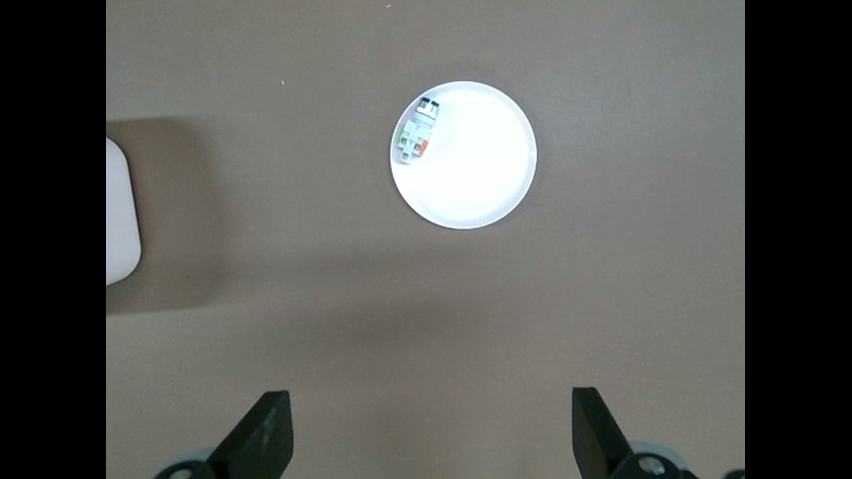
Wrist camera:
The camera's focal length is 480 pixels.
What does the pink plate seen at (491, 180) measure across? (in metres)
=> 0.186
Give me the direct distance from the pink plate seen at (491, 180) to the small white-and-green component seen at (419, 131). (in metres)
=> 0.112
